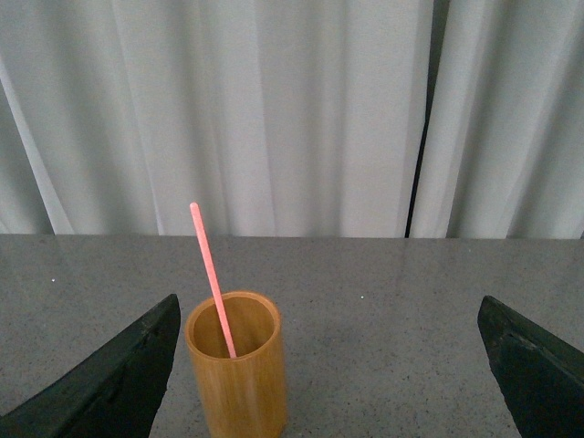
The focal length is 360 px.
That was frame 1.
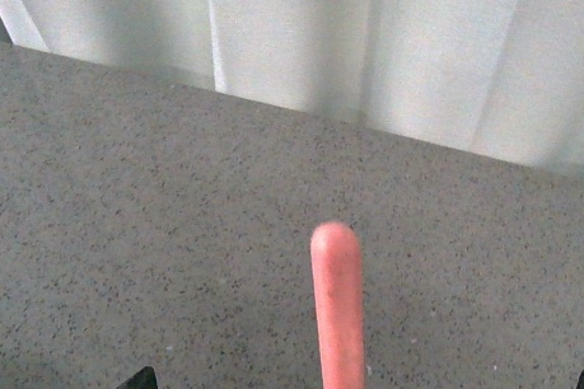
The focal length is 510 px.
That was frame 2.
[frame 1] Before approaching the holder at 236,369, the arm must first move 51 mm to the left and 161 mm down.
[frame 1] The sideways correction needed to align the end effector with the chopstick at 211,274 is 79 mm to the left.
